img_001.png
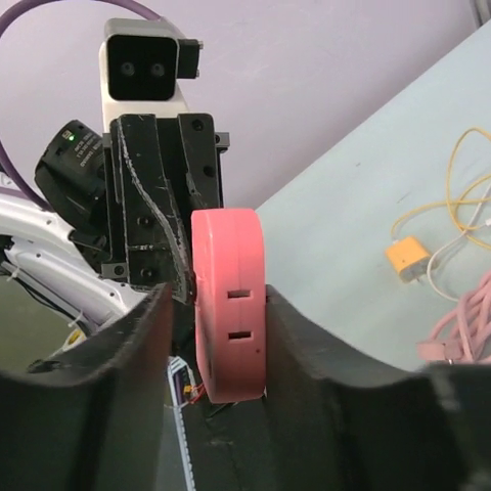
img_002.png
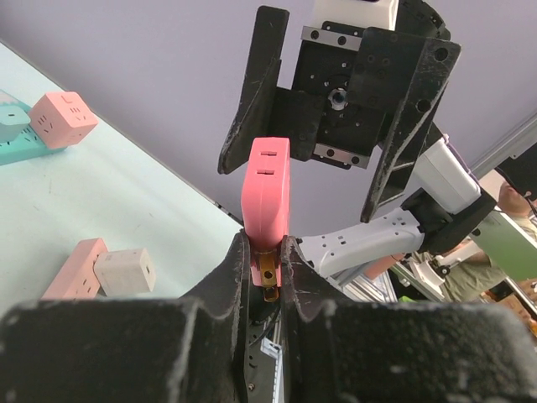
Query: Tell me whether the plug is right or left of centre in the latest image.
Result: left
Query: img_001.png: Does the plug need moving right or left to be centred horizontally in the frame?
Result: left
